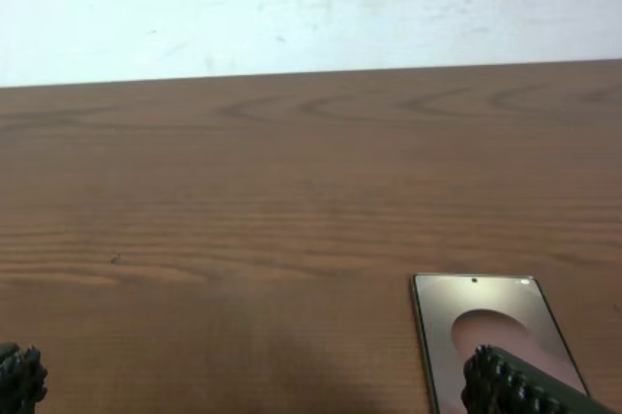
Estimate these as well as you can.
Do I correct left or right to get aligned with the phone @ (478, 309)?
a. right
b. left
a. right
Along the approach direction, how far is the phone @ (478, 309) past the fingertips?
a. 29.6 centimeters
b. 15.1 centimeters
b. 15.1 centimeters
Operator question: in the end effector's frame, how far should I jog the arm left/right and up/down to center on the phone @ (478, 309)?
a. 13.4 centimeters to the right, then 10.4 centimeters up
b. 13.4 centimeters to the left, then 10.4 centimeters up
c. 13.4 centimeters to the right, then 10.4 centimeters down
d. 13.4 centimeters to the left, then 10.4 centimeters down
c. 13.4 centimeters to the right, then 10.4 centimeters down
